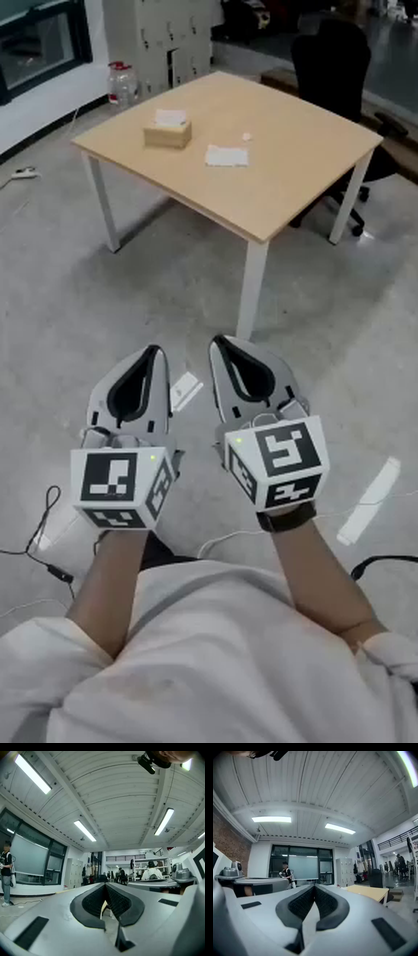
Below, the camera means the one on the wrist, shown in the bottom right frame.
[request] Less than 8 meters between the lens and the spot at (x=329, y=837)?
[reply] Yes.
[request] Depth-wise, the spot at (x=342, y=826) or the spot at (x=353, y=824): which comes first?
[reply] spot at (x=342, y=826)
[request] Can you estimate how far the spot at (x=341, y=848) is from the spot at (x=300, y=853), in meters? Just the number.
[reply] 2.53
